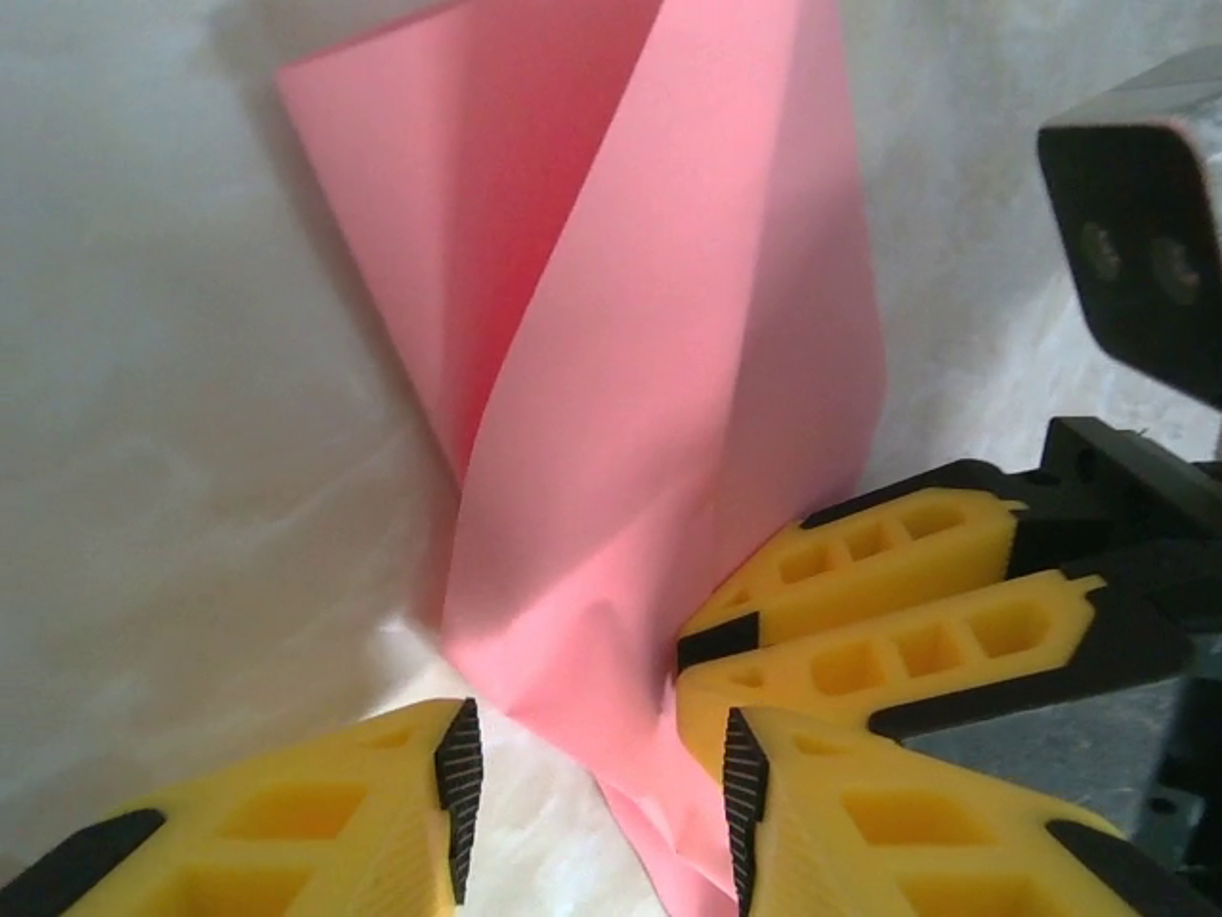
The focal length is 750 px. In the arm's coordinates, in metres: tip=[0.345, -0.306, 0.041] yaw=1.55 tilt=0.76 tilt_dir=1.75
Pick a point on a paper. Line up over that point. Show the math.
Paper: pixel (631, 365)
Where the gripper would land: (497, 663)
Error right in the image ≈ 0.026 m
Error up in the image ≈ 0.041 m
Image right, in the arm's axes = (cos(yaw), sin(yaw)) = (cos(1.55), sin(1.55)) = (0.021, 1.000)
Image up, in the arm's axes = (-sin(yaw), cos(yaw)) = (-1.000, 0.021)
Move = error right × image right + error up × image up = 0.026 × (0.021, 1.000) + 0.041 × (-1.000, 0.021) = (-0.040, 0.027) m
Goal = tip + move = (0.345, -0.306) + (-0.040, 0.027) = (0.305, -0.279) m
Distance to move = √((-0.040)² + 0.027²) = 0.048 m
Lined up before moving (within 0.02 m)? 0.048 ≥ 0.02, so no
